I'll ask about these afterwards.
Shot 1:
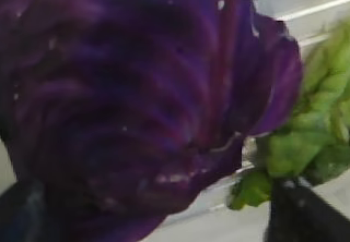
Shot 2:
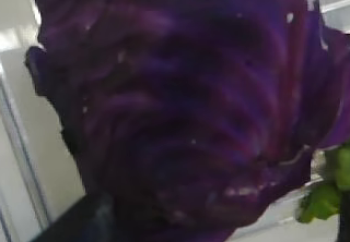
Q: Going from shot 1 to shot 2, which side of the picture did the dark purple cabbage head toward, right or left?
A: right
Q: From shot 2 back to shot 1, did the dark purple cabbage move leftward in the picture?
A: yes
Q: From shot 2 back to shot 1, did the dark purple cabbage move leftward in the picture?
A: yes
